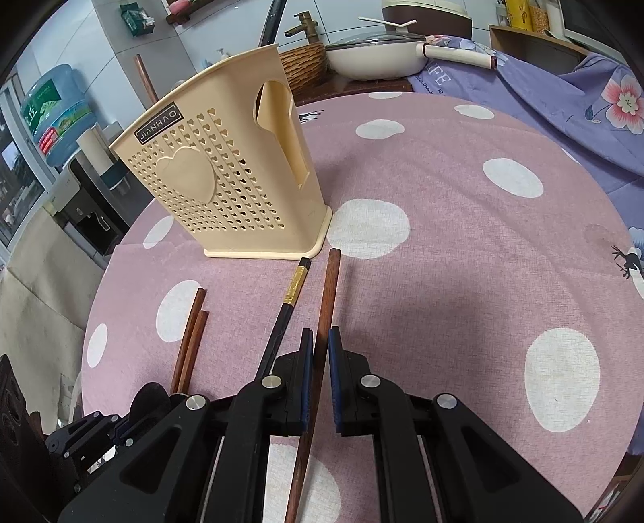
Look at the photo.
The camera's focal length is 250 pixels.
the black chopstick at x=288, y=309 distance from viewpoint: 170 mm
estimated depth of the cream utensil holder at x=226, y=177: 141 mm
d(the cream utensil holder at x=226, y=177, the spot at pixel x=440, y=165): 209 mm
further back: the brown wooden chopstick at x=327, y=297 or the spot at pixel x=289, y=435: the brown wooden chopstick at x=327, y=297
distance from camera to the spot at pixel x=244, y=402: 67 mm
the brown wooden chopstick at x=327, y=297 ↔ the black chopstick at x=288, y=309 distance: 44 mm
